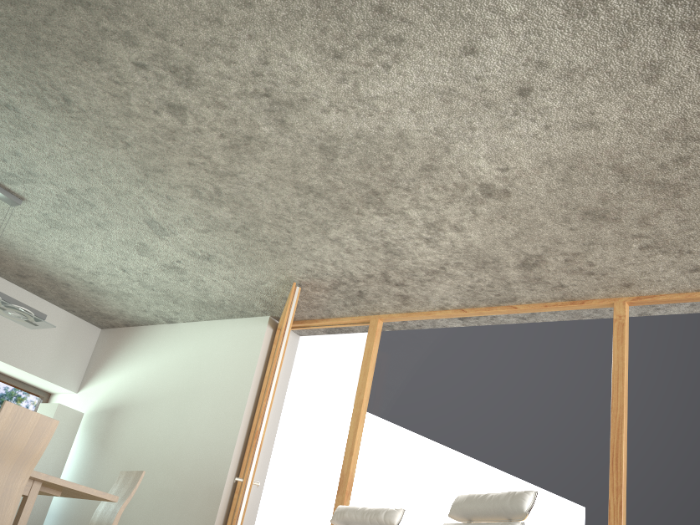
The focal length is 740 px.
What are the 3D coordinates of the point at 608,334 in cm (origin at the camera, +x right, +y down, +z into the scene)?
(165, 46, 470)

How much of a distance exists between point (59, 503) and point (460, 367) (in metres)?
3.81

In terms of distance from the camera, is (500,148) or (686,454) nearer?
(500,148)

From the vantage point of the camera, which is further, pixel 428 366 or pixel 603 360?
pixel 428 366

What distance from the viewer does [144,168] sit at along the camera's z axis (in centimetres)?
445

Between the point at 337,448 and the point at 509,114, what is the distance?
66.1ft

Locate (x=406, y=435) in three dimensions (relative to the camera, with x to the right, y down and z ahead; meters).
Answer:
(0.40, 1.20, 5.17)

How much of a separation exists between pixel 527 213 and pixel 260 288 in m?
2.43

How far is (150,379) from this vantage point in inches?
264

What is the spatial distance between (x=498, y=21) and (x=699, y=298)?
253 cm

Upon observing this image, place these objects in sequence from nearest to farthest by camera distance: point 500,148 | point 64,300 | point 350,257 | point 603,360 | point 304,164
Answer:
1. point 500,148
2. point 304,164
3. point 603,360
4. point 350,257
5. point 64,300

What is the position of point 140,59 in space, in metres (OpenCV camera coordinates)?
(-1.00, -0.97, 3.53)

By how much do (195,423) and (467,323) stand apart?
2421 millimetres

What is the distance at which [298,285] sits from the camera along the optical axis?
5.57 m

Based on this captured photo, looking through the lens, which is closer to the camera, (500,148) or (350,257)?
(500,148)

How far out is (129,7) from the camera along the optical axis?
10.6 feet

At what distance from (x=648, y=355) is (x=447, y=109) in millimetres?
2167

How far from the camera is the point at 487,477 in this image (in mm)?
4705

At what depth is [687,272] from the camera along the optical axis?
4303 mm

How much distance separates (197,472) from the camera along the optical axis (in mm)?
5871

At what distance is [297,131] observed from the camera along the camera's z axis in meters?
3.81

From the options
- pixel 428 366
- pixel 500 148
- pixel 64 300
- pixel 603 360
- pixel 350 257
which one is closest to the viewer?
pixel 500 148

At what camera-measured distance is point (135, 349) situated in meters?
7.03
